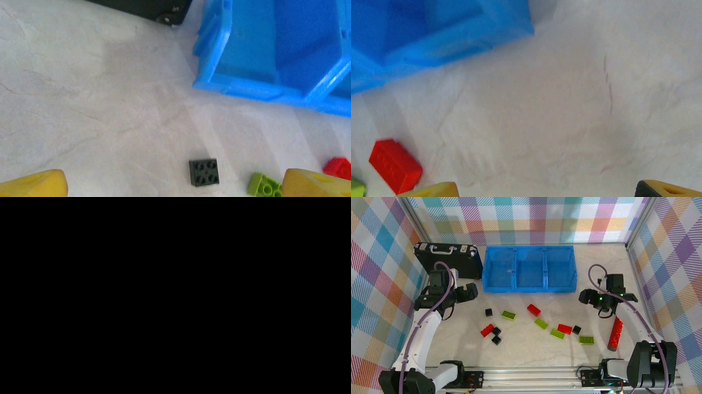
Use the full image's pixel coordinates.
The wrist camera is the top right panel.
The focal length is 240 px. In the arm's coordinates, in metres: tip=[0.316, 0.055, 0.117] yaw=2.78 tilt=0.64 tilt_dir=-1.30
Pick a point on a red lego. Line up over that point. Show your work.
Red lego: pixel (395, 165)
Spot straight below the gripper: (601, 153)
Error right in the image ≈ -0.225 m
Error up in the image ≈ -0.023 m
Image right, in the arm's axes = (cos(yaw), sin(yaw)) = (cos(2.78), sin(2.78)) = (-0.935, 0.354)
Image up, in the arm's axes = (-sin(yaw), cos(yaw)) = (-0.354, -0.935)
Move = error right · image right + error up · image up = -0.225 · (-0.935, 0.354) + (-0.023) · (-0.354, -0.935) = (0.219, -0.058) m
Target = tip + move = (0.316, 0.055) + (0.219, -0.058) = (0.535, -0.003) m
Distance to move = √(0.219² + (-0.058)²) = 0.227 m
Lined up before the move (within 0.02 m)? 0.227 ≥ 0.02, so no
